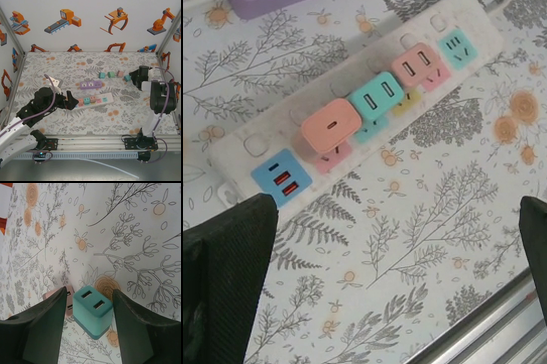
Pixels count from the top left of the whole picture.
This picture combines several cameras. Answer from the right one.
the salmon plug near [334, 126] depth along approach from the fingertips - 11.1 cm
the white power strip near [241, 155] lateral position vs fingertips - Left: 11.5 cm
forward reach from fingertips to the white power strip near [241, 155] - 10.2 cm
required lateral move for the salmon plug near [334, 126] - Left
